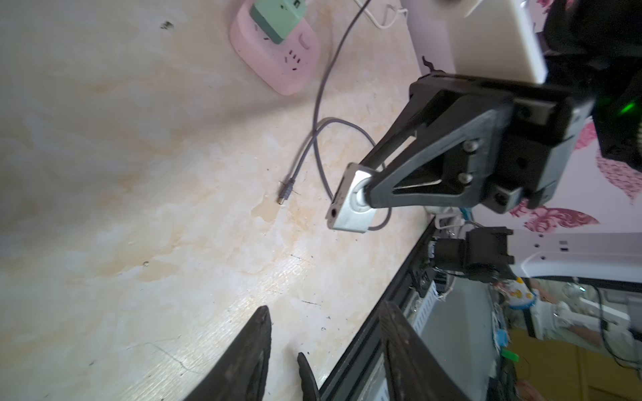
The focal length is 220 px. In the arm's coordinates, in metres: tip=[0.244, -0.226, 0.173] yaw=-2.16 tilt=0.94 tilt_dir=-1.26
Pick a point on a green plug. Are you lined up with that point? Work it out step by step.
Green plug: at (277, 15)
Spot straight below the gripper: (323, 318)
Gap right in the image ≈ 0.020 m (measured in the arm's xy plane; from this camera angle, the point appears left of the landing spot)
Gap up in the image ≈ 0.244 m
Image right, in the arm's axes = (cos(yaw), sin(yaw)) = (cos(-2.16), sin(-2.16)) = (-0.556, -0.831)
Image up, in the arm's axes = (-sin(yaw), cos(yaw)) = (0.831, -0.556)
Move = gap right * image right + gap up * image up = 0.020 * (-0.556, -0.831) + 0.244 * (0.831, -0.556) = (0.192, -0.152) m
Goal = tip + move = (0.244, -0.226) + (0.192, -0.152) = (0.436, -0.378) m
Length of the move = sqrt(0.192^2 + (-0.152)^2) = 0.245 m
Lined up (within 0.02 m)? 0.245 >= 0.02, so no
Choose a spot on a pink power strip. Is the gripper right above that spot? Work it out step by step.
Pink power strip: at (284, 63)
Spot straight below the gripper: (323, 318)
Gap right in the image ≈ 0.044 m (measured in the arm's xy plane; from this camera angle, the point appears left of the landing spot)
Gap up in the image ≈ 0.223 m
Image right, in the arm's axes = (cos(yaw), sin(yaw)) = (cos(-2.16), sin(-2.16)) = (-0.556, -0.831)
Image up, in the arm's axes = (-sin(yaw), cos(yaw)) = (0.831, -0.556)
Move = gap right * image right + gap up * image up = 0.044 * (-0.556, -0.831) + 0.223 * (0.831, -0.556) = (0.161, -0.161) m
Goal = tip + move = (0.244, -0.226) + (0.161, -0.161) = (0.405, -0.387) m
Length of the move = sqrt(0.161^2 + (-0.161)^2) = 0.228 m
Lined up (within 0.02 m)? 0.228 >= 0.02, so no
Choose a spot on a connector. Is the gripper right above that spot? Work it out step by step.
Connector: at (286, 191)
Spot straight below the gripper: (323, 318)
Gap right in the image ≈ 0.067 m (measured in the arm's xy plane; from this camera angle, the point appears left of the landing spot)
Gap up in the image ≈ 0.087 m
Image right, in the arm's axes = (cos(yaw), sin(yaw)) = (cos(-2.16), sin(-2.16)) = (-0.556, -0.831)
Image up, in the arm's axes = (-sin(yaw), cos(yaw)) = (0.831, -0.556)
Move = gap right * image right + gap up * image up = 0.067 * (-0.556, -0.831) + 0.087 * (0.831, -0.556) = (0.035, -0.104) m
Goal = tip + move = (0.244, -0.226) + (0.035, -0.104) = (0.279, -0.330) m
Length of the move = sqrt(0.035^2 + (-0.104)^2) = 0.110 m
Lined up (within 0.02 m)? 0.110 >= 0.02, so no
